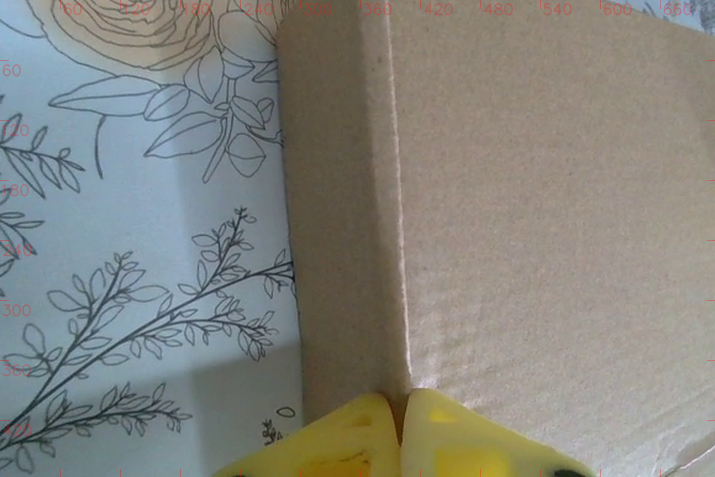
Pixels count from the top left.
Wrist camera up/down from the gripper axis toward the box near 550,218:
up
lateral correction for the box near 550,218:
right
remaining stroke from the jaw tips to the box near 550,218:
0.040 m
